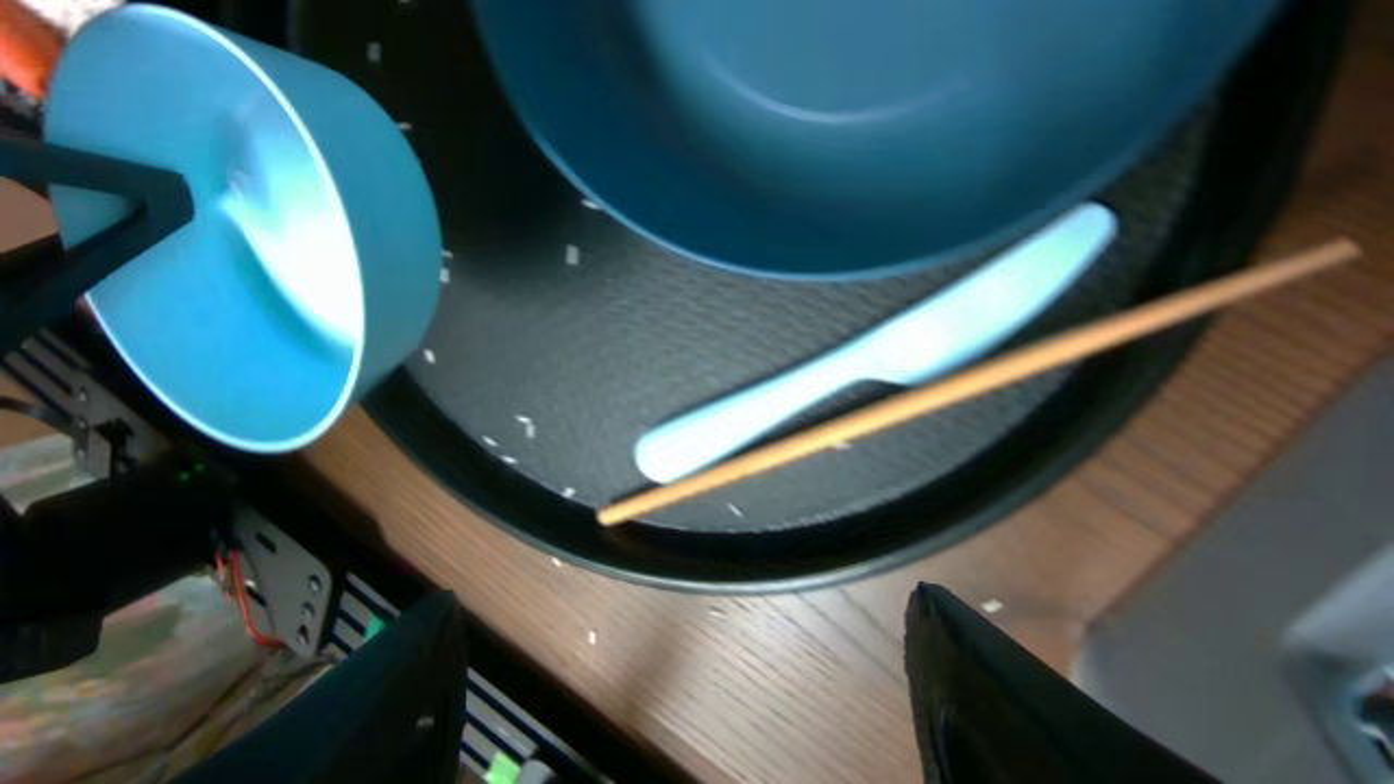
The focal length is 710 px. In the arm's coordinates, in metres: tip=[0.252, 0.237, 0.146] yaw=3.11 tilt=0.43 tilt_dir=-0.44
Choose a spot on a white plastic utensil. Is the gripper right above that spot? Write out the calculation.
White plastic utensil: at (874, 358)
Going straight down, the gripper lands at: (873, 387)
Gap right in the image ≈ 0.001 m
Gap up in the image ≈ 0.010 m
Image right, in the arm's axes = (cos(yaw), sin(yaw)) = (cos(3.11), sin(3.11)) = (-1.000, 0.032)
Image up, in the arm's axes = (-sin(yaw), cos(yaw)) = (-0.032, -1.000)
Move = gap right × image right + gap up × image up = 0.001 × (-1.000, 0.032) + 0.010 × (-0.032, -1.000) = (-0.001, -0.010) m
Goal = tip + move = (0.252, 0.237) + (-0.001, -0.010) = (0.251, 0.227) m
Length of the move = √((-0.001)² + (-0.010)²) = 0.010 m
Lined up (within 0.02 m)? 0.010 < 0.02, so yes
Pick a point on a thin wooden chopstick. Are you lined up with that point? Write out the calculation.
Thin wooden chopstick: at (983, 373)
Going straight down, the gripper lands at: (873, 387)
Gap right in the image ≈ 0.033 m
Gap up in the image ≈ 0.011 m
Image right, in the arm's axes = (cos(yaw), sin(yaw)) = (cos(3.11), sin(3.11)) = (-1.000, 0.032)
Image up, in the arm's axes = (-sin(yaw), cos(yaw)) = (-0.032, -1.000)
Move = gap right × image right + gap up × image up = 0.033 × (-1.000, 0.032) + 0.011 × (-0.032, -1.000) = (-0.033, -0.010) m
Goal = tip + move = (0.252, 0.237) + (-0.033, -0.010) = (0.219, 0.227) m
Length of the move = √((-0.033)² + (-0.010)²) = 0.034 m
Lined up (within 0.02 m)? 0.034 ≥ 0.02, so no
